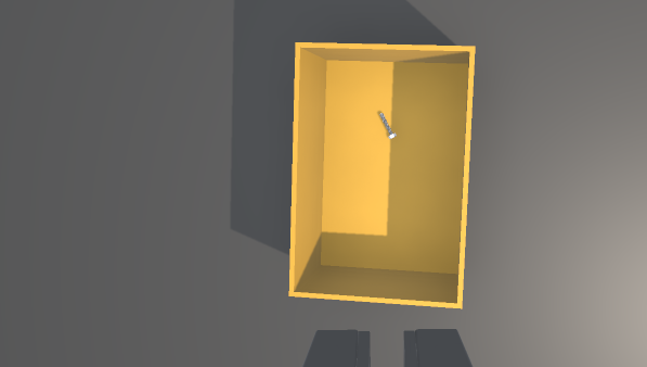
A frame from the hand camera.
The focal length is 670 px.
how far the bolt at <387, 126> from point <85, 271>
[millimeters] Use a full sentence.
The distance separating the bolt at <387, 126> and point <85, 271> is roughly 250 mm.
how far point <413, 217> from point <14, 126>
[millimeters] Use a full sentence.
The distance separating point <413, 217> and point <14, 126> is roughly 301 mm.
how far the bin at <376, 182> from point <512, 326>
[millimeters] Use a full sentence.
The distance separating the bin at <376, 182> and point <512, 326> is roughly 135 mm.
